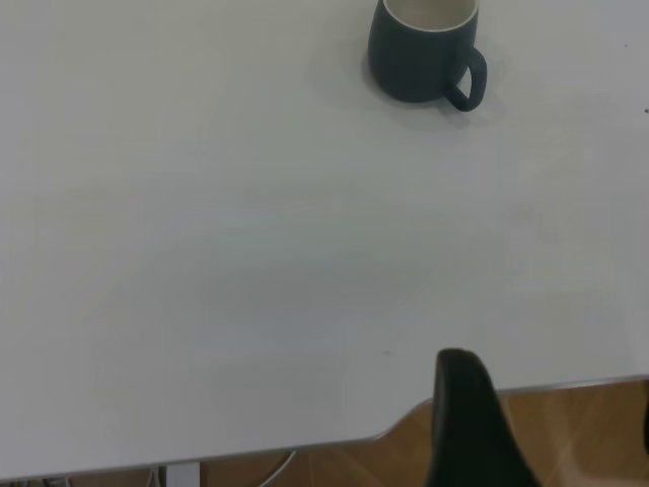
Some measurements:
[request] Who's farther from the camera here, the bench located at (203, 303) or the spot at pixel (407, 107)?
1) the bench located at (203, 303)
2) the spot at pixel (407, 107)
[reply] 2) the spot at pixel (407, 107)
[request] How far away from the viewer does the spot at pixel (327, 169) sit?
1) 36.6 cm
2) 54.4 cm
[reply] 2) 54.4 cm
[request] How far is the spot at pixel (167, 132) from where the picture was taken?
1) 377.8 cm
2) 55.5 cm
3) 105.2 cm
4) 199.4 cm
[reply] 2) 55.5 cm
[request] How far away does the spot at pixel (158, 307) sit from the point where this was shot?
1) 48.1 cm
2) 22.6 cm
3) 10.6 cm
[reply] 1) 48.1 cm
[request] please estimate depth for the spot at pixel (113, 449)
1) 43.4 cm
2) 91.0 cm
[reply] 1) 43.4 cm
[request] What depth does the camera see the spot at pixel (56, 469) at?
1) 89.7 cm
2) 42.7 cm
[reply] 2) 42.7 cm
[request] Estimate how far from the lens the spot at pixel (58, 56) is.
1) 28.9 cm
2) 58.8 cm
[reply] 2) 58.8 cm
